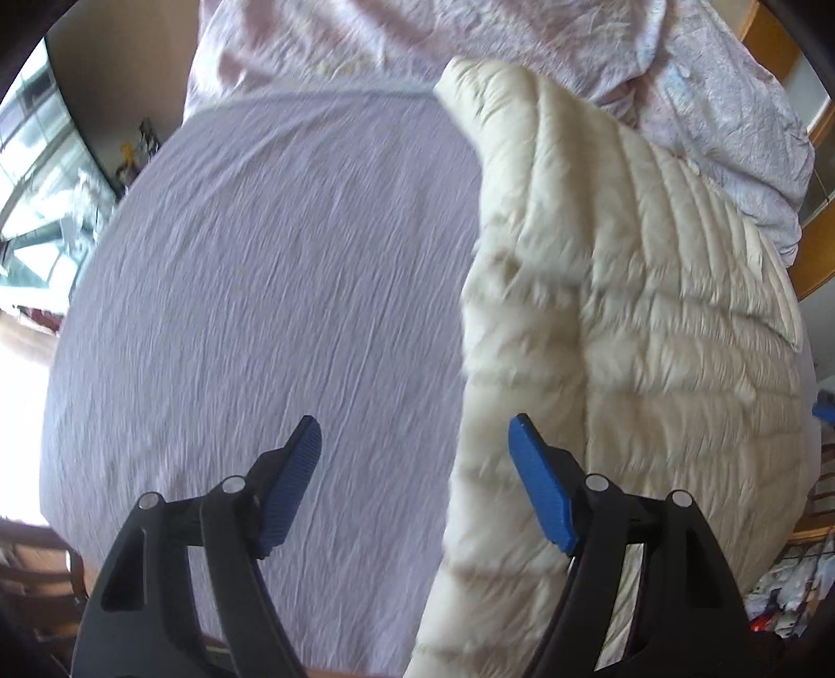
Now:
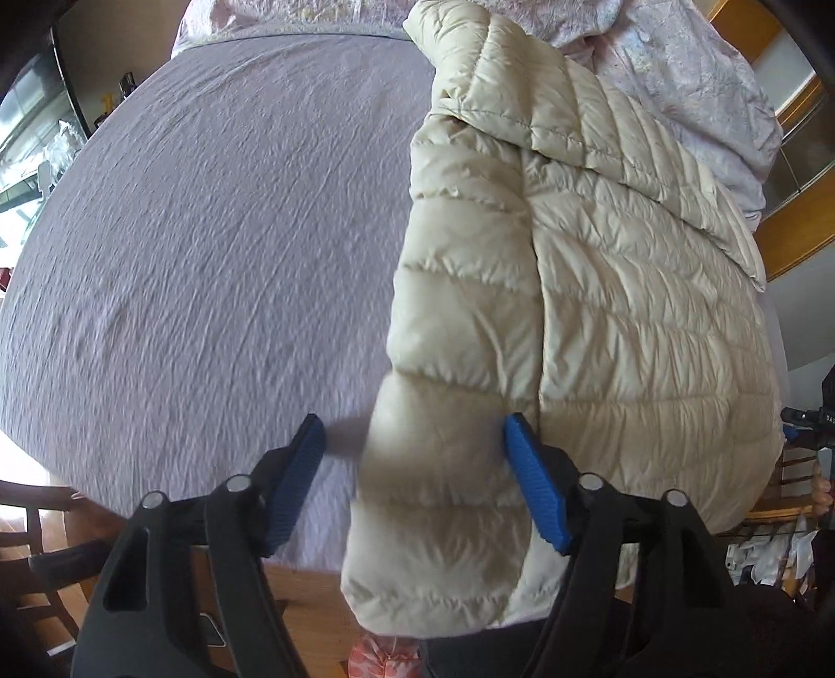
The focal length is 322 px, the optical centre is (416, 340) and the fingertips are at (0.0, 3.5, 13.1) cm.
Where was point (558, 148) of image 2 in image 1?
[619, 280]
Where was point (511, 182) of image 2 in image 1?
[567, 335]
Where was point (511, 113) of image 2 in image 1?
[572, 246]
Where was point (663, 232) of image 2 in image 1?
[711, 347]
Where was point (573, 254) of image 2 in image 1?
[622, 422]
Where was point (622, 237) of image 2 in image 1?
[672, 376]
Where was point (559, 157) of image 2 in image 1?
[619, 287]
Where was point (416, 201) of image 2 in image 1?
[470, 386]
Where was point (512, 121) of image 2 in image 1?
[573, 257]
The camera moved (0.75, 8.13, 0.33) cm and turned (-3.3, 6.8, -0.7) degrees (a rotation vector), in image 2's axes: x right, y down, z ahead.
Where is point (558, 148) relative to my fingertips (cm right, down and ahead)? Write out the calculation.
Match in image 1: (619, 280)
Lens distortion: too large to triangulate
Estimated depth ~ 16.8 cm
Right of the camera ~ 9.3 cm
Down from the camera ~ -12.6 cm
From the fingertips = (right, down, depth) - fingertips = (9.3, -12.6, 16.8) - (0.0, 3.5, 13.1) = (9.3, -16.1, 3.7) cm
Is that point where the fingertips would close? no
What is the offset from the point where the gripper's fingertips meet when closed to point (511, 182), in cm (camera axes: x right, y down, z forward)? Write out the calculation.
Match in image 1: (567, 335)
Lens distortion: too large to triangulate
Estimated depth ~ 16.4 cm
Right of the camera ~ 5.5 cm
Down from the camera ~ -9.2 cm
From the fingertips = (right, down, depth) - fingertips = (5.5, -9.2, 16.4) - (0.0, 3.5, 13.1) = (5.5, -12.7, 3.3) cm
Is that point where the fingertips would close? no
